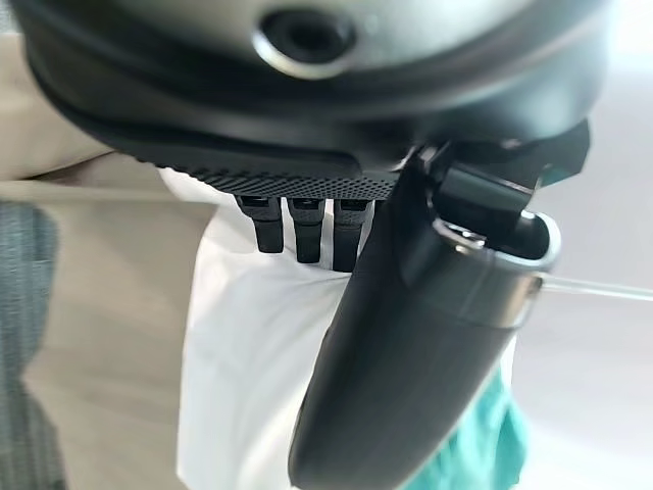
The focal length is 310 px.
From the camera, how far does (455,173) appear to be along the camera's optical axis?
62 millimetres

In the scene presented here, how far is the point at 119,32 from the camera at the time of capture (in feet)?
0.130

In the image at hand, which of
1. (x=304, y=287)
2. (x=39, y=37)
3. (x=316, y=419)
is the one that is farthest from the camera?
(x=304, y=287)

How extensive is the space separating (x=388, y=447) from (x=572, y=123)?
83 mm

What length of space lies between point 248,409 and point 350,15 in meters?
0.220

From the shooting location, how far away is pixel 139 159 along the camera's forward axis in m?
0.063

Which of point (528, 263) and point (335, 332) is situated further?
point (335, 332)

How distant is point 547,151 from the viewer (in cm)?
6.1

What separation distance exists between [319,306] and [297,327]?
0.065ft

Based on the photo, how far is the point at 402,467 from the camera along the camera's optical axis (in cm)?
8.3

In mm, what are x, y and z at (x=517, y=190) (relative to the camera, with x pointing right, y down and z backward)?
(35, -13, -61)

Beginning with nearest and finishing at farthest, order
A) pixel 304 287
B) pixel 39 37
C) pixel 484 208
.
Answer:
pixel 39 37 < pixel 484 208 < pixel 304 287

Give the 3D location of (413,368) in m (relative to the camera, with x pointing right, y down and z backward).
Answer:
(0.017, 0.025, -0.071)

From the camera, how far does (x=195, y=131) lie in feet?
0.176

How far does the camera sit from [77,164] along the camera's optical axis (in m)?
0.378

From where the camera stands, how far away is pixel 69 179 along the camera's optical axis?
1.266ft

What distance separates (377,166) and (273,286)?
0.456ft

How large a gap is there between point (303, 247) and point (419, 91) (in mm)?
129

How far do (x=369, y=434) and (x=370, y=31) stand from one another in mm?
85

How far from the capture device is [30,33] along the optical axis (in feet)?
0.140

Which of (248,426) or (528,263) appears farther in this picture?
(248,426)

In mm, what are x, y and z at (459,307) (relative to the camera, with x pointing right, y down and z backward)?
(24, 10, -64)

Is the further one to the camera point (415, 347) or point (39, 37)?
point (415, 347)
